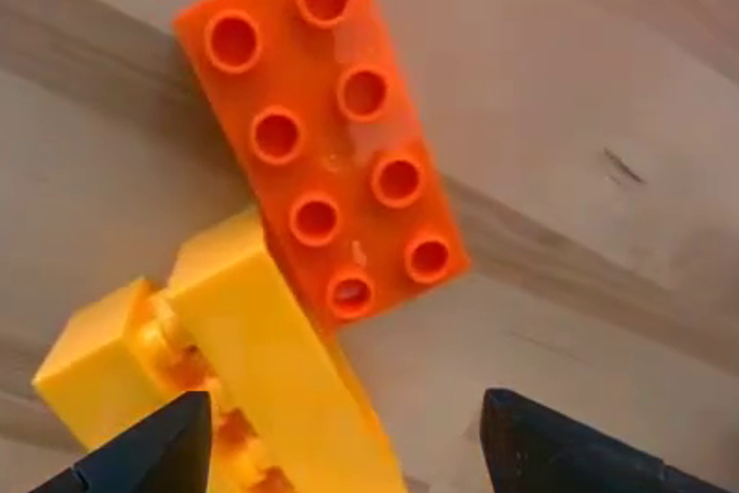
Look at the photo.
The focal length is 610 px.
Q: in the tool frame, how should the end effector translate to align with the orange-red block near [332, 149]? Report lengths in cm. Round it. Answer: left: 1 centimeter / up: 5 centimeters
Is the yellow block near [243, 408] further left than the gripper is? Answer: yes
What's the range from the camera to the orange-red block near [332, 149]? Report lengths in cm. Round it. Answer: 10 centimeters
